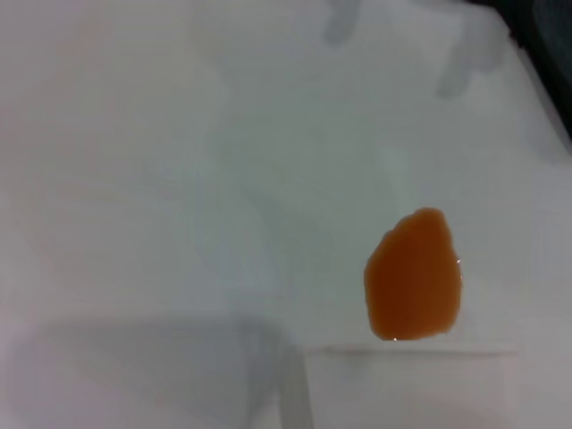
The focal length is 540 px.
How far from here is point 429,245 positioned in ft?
0.80

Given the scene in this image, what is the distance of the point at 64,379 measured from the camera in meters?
0.21

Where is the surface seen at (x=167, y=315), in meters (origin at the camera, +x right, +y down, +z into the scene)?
(-0.046, 0.041, 0.225)

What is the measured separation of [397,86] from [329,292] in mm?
113

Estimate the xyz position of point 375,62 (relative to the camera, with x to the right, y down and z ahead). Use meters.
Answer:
(0.049, -0.079, 0.278)

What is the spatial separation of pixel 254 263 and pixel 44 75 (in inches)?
5.37

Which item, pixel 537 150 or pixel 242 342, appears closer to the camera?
pixel 242 342

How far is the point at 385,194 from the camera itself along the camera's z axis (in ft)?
0.83

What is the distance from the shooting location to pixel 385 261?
0.24 meters

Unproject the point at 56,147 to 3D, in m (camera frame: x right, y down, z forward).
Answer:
(-0.101, -0.032, 0.249)

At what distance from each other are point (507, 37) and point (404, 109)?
7.4 cm

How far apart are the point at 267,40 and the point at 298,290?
131mm

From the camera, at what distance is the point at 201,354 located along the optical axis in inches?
8.69

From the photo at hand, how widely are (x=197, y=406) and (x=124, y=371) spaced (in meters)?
0.03

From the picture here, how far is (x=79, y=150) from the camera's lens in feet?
0.82

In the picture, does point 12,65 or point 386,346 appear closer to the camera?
point 386,346

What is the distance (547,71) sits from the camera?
0.904 feet

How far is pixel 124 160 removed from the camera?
249 mm

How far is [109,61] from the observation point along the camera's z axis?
26.8 cm

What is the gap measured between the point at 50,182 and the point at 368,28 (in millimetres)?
175
